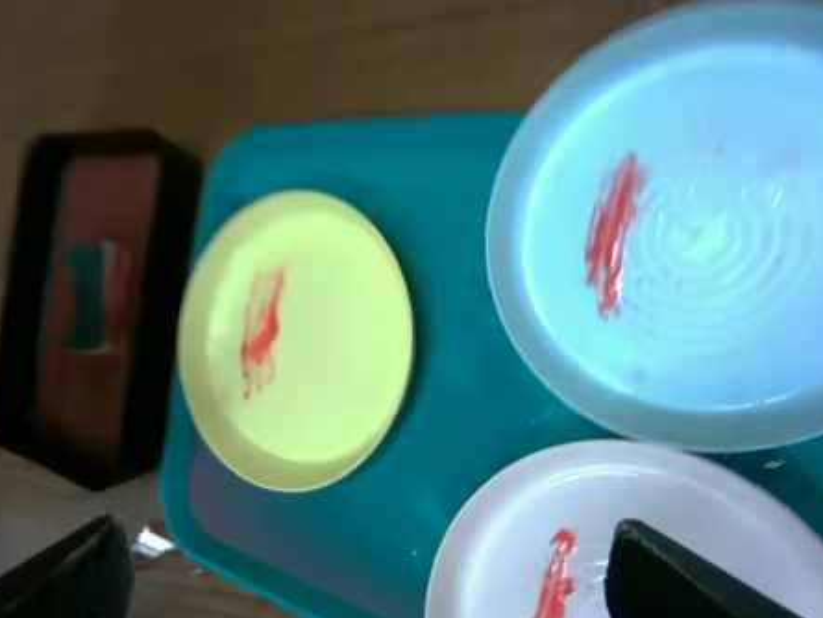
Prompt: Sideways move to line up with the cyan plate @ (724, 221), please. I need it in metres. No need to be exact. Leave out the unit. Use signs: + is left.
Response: -0.16

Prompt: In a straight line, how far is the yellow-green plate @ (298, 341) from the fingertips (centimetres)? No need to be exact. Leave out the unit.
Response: 30

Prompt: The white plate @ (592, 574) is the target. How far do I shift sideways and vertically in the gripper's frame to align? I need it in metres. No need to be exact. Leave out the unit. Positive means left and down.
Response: (-0.11, 0.15)

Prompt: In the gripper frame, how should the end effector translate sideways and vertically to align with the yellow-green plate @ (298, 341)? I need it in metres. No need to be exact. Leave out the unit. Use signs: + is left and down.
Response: (0.05, 0.10)

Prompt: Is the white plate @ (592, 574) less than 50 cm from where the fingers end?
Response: yep

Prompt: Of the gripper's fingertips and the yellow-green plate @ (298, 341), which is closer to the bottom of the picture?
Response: the gripper's fingertips

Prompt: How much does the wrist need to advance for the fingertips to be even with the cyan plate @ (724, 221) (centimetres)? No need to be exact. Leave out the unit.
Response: 19

